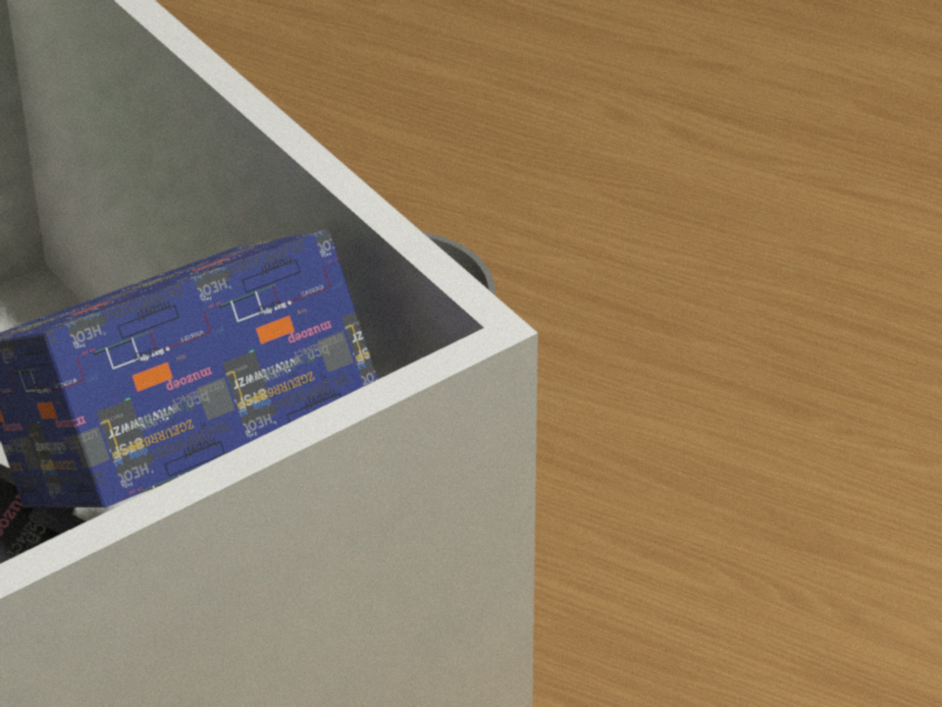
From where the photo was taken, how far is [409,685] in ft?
3.37

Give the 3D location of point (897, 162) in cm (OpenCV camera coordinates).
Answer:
(22.5, -10.1, 139.0)

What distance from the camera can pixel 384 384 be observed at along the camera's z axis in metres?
0.93

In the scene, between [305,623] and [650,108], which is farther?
[650,108]

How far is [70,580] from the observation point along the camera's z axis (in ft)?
2.86

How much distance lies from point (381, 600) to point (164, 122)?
256mm

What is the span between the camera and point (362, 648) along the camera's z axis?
994mm

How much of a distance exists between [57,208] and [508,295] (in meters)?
0.23

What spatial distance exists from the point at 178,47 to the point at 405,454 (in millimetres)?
238

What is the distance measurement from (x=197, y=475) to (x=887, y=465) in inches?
16.88

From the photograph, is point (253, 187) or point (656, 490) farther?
point (656, 490)

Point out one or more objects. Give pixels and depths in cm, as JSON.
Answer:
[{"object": "box", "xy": [176, 371], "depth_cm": 94.0}]

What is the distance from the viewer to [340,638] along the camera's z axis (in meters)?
0.98

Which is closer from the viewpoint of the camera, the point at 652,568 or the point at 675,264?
the point at 652,568

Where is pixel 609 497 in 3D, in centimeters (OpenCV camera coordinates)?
(6.4, 6.6, 120.4)

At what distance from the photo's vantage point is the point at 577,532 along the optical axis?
1.19 meters

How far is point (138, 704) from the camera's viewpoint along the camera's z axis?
3.053 feet

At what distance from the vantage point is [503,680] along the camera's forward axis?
1066 mm
